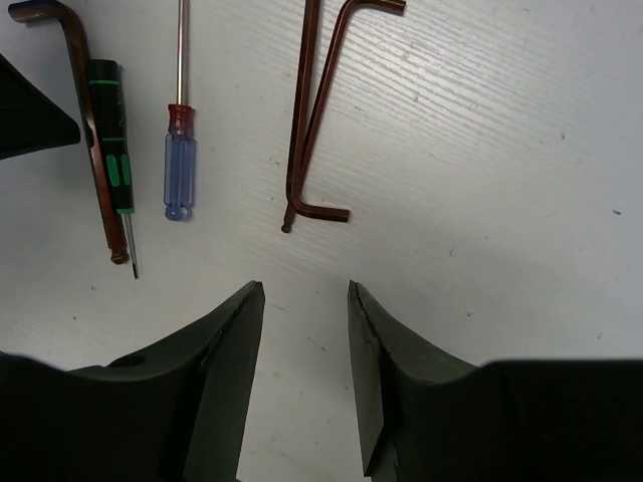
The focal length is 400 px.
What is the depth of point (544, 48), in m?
0.202
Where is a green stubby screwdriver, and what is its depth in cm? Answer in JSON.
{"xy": [103, 75], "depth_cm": 24.3}
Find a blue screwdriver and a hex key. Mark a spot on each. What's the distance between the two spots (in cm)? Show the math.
Blue screwdriver: pixel (179, 141), depth ≈ 24.5 cm
Hex key: pixel (76, 40), depth ≈ 24.8 cm
Difference in the image plane ≈ 9.3 cm
Depth difference = 24.8 - 24.5 = 0.3 cm
Distance = √(difference in the image plane² + depth difference²) = √(9.3² + 0.3²) = 9.3 cm
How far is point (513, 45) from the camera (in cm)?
20.5
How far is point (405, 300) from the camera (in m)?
0.250
